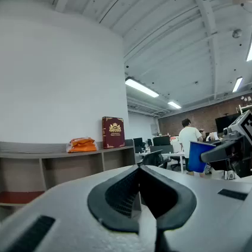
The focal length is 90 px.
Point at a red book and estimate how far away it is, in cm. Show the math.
Location: (112, 133)
Endpoints: (113, 117), (113, 148)
Apparent span = 148 - 117 = 31 px
True span ≈ 21.9 cm
Distance = focal length × true span / apparent span = 90 × 21.9 / 31 = 63.6 cm
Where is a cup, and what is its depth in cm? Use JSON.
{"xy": [194, 157], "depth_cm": 19.5}
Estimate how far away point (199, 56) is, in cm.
159.8
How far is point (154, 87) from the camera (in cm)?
285.9
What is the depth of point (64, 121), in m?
0.457
